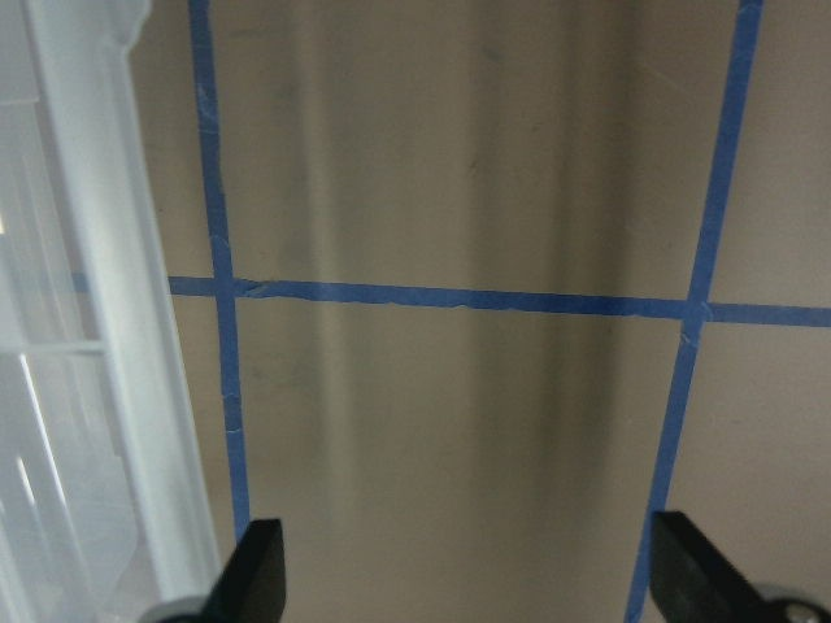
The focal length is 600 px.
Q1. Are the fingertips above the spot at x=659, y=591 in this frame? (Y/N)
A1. Y

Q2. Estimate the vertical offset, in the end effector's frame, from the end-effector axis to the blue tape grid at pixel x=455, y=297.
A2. up by 0.048 m

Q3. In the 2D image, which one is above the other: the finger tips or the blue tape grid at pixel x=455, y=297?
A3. the blue tape grid at pixel x=455, y=297

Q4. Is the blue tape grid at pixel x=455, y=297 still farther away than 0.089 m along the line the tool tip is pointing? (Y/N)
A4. Y

